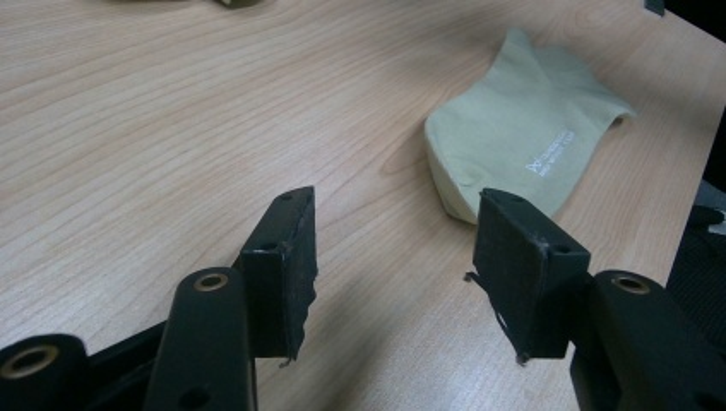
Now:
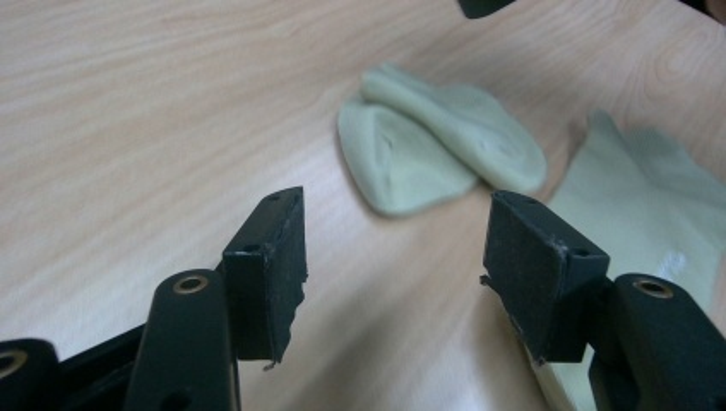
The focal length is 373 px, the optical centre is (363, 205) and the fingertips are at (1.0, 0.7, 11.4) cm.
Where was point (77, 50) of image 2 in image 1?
out of view
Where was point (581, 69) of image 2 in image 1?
[511, 9]
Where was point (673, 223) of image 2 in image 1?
[568, 110]
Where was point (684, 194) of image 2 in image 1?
[580, 93]
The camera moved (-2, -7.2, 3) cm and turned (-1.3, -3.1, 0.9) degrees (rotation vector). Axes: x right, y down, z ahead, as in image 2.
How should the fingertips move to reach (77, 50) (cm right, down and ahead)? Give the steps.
Same point in image 1: out of view, so can't triangulate
Depth ≈ 18.6 cm
Right of the camera ≈ -14.4 cm
Down from the camera ≈ -7.8 cm
From the fingertips = (right, down, depth) − fingertips = (-14.4, -7.8, 18.6) − (1.0, 0.7, 11.4) = (-15.4, -8.5, 7.2) cm
Between the fingers? no
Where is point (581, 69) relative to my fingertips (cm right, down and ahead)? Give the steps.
Same point in image 1: (511, 9)
Lens distortion: small
With the camera's turn undone = (511, 9) rotated by (1.3, 3.1, -0.9) degrees = (534, -9)
Parallax in y = -9 − 69 = -78 px
Pixels from centre = -9 − 205 = -214 px
Depth = (focal length × move down − pixels from centre × move ahead) / parallax = (373 × (-7.2) − (-214) × 3) / (-78) = (-2685.6 − (-642)) / (-78) = -2043.6 / (-78) = 26.2 cm
Right of the camera ≈ 15.4 cm
Down from the camera ≈ -9.7 cm
From the fingertips = (right, down, depth) − fingertips = (15.4, -9.7, 26.2) − (1.0, 0.7, 11.4) = (14.4, -10.4, 14.8) cm
Between the fingers? no
